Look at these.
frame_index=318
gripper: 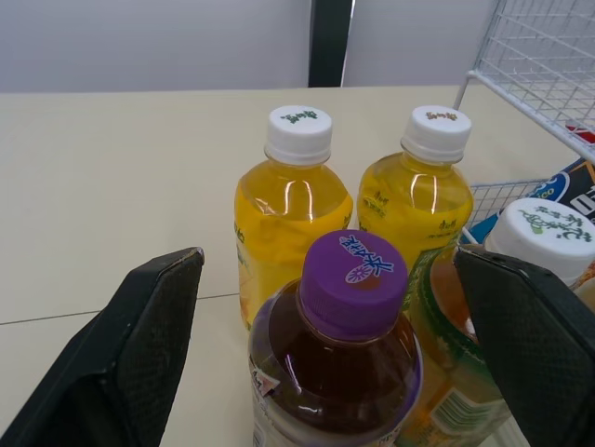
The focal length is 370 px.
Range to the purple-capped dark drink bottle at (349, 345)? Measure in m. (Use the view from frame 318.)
0.103 m.

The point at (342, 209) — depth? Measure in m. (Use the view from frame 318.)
0.180 m.

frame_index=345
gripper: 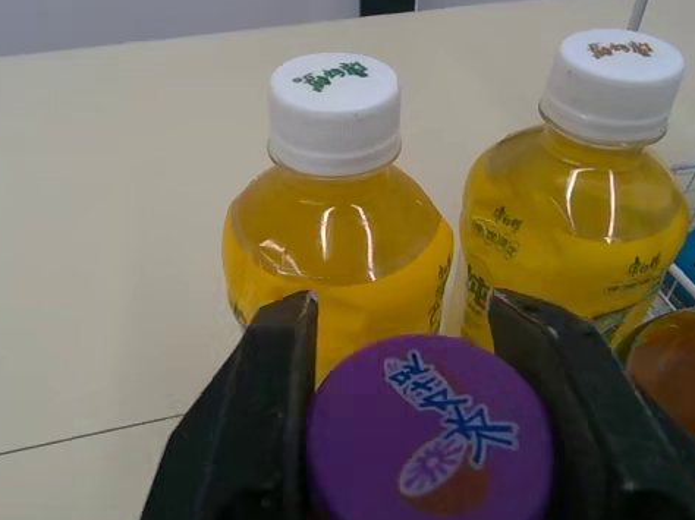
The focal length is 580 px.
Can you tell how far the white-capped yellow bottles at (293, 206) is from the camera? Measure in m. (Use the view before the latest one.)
0.170 m.

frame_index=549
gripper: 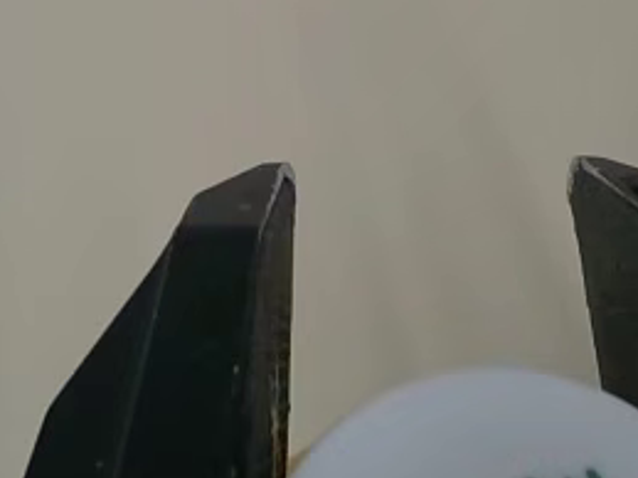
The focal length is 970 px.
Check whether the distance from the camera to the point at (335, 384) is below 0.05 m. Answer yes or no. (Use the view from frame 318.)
No.

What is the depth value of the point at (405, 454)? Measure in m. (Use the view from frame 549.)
0.066 m.

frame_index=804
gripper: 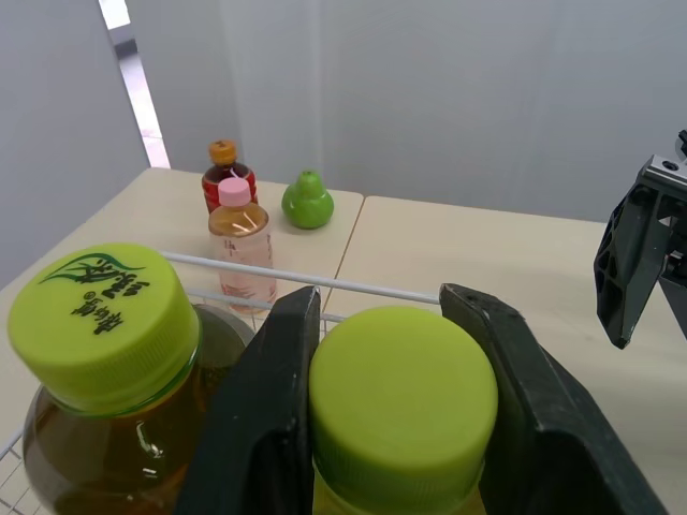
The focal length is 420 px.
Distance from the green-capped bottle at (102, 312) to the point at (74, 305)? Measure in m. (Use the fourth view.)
0.006 m.

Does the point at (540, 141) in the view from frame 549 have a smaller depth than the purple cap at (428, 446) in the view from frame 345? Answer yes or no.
No.

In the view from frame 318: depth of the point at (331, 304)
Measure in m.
0.093 m.

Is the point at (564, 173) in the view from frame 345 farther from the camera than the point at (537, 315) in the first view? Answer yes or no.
Yes.

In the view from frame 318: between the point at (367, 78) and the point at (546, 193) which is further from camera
The point at (367, 78).

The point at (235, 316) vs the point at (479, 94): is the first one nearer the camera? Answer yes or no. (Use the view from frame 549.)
Yes.

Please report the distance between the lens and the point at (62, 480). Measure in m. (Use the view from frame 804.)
0.094 m.

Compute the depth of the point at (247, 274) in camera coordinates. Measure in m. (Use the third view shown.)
0.075 m.

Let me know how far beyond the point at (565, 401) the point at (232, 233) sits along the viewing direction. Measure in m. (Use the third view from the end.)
0.078 m.

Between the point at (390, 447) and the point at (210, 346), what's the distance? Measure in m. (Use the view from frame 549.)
0.014 m.

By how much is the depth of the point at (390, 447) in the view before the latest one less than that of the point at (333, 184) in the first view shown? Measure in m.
0.111 m.

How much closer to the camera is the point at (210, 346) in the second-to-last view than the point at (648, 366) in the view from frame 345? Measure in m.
0.045 m.

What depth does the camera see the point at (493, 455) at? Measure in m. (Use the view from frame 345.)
0.066 m.

